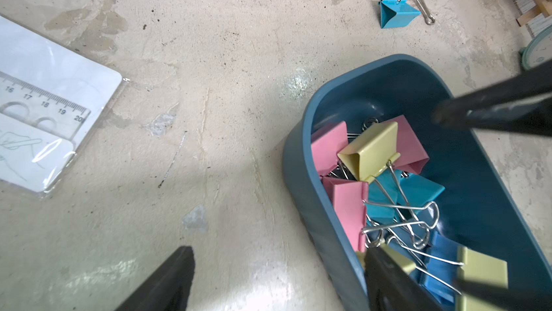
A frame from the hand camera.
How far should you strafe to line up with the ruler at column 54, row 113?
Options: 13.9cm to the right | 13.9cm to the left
13.9cm to the left
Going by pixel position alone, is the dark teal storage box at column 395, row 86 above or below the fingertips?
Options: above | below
above
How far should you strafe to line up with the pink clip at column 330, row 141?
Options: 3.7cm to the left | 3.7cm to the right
3.7cm to the right
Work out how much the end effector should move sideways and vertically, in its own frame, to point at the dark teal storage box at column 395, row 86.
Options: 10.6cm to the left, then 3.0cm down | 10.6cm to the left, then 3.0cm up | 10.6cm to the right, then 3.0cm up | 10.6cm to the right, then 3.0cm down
10.6cm to the right, then 3.0cm up
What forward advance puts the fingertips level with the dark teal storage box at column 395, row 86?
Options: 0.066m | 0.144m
0.144m
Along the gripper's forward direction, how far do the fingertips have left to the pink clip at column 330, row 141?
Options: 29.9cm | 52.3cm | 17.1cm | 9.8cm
9.8cm
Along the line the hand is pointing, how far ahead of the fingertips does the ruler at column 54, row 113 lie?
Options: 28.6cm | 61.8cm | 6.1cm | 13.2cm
6.1cm
